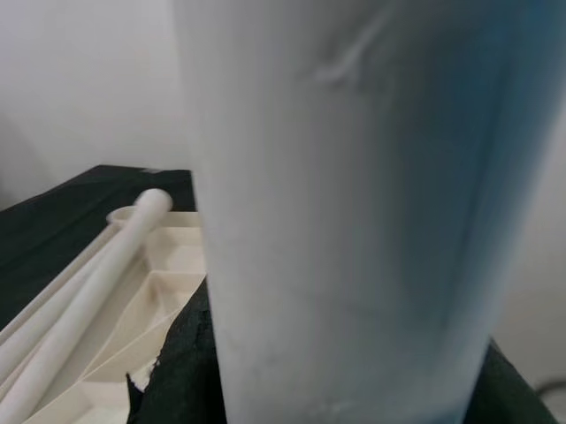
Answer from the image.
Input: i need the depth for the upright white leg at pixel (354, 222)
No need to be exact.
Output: 5 centimetres
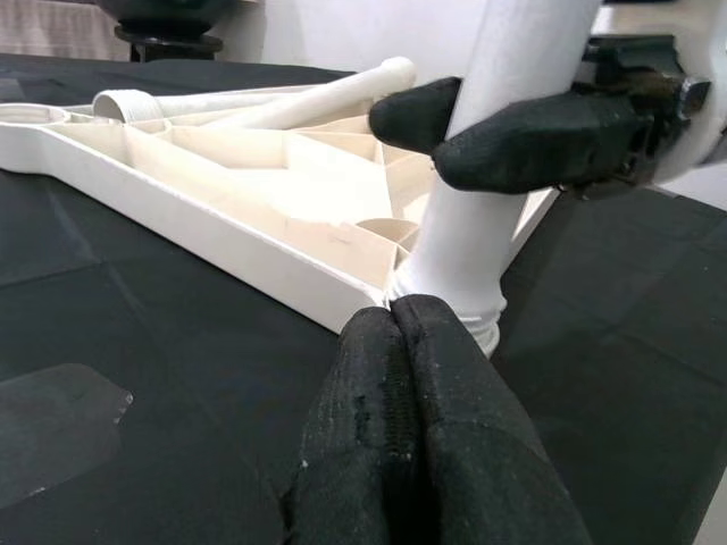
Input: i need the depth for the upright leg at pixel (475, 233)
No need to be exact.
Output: 18 centimetres
